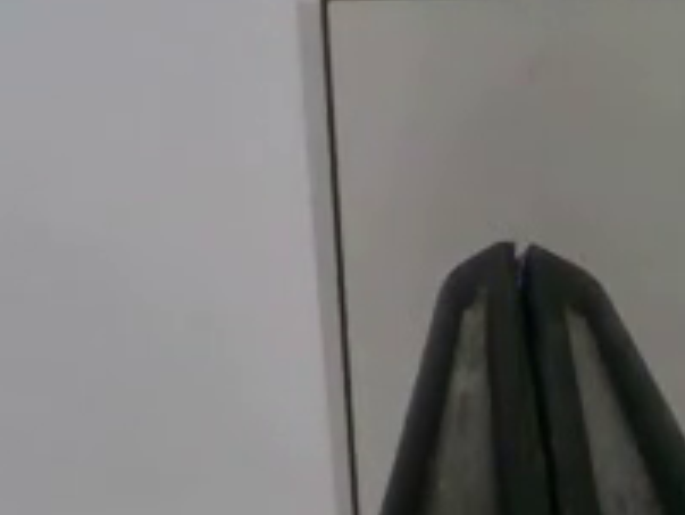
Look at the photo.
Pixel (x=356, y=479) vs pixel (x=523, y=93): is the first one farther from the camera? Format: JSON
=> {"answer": true}
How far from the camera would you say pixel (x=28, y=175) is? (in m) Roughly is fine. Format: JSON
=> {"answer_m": 0.78}
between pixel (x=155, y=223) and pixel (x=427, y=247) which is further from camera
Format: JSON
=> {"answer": "pixel (x=155, y=223)"}
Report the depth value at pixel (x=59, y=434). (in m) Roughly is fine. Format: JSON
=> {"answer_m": 0.92}
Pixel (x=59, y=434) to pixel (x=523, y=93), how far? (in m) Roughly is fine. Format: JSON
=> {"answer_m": 0.61}
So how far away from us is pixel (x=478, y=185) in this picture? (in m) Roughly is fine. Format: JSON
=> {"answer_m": 0.45}
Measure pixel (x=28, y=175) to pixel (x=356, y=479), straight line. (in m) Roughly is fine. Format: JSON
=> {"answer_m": 0.36}
